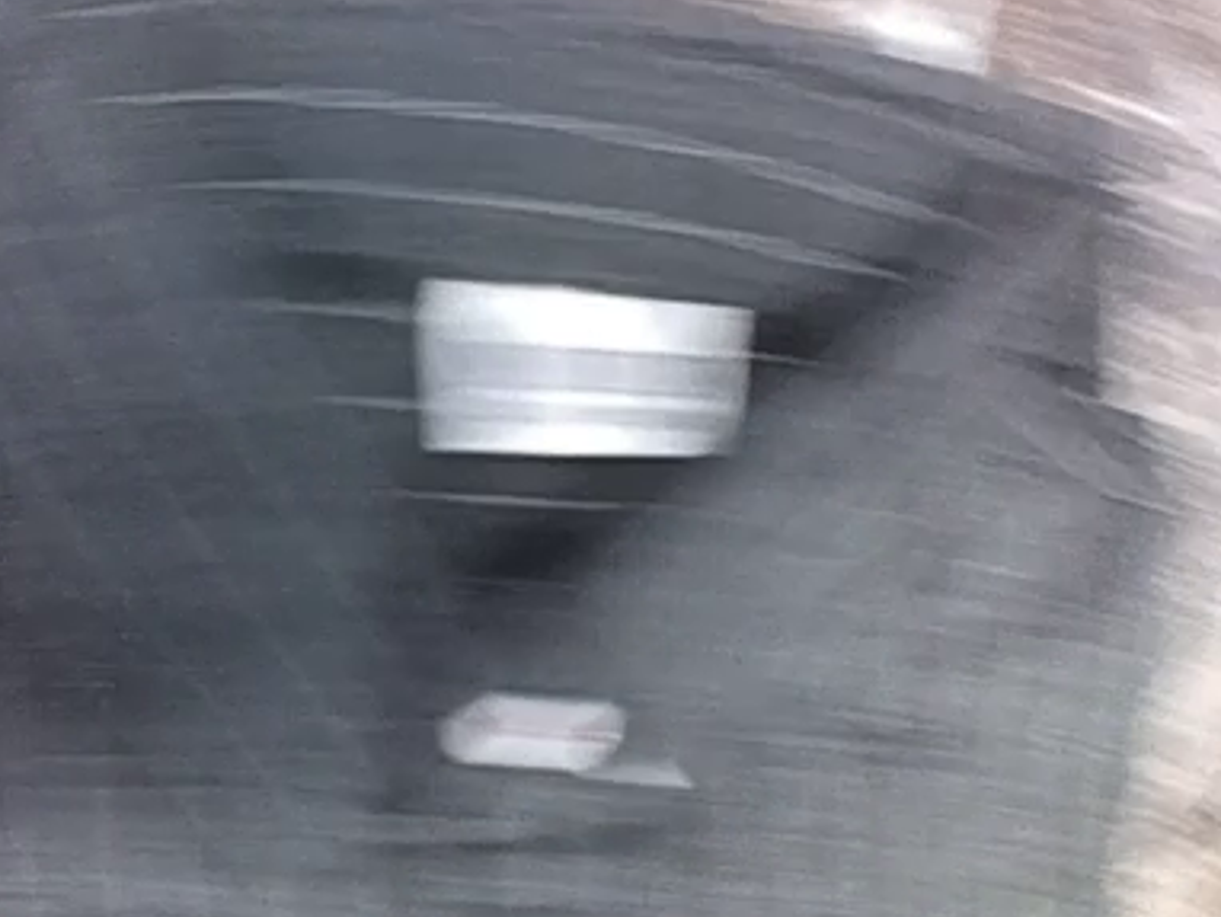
Straight-line distance, the small label at 528,369 to the cloth at 46,599: 8.3 cm.
Between the cloth at 46,599 and the small label at 528,369, the one closer to the camera is the cloth.
The small label at 528,369 is approximately 2.7 cm in width.
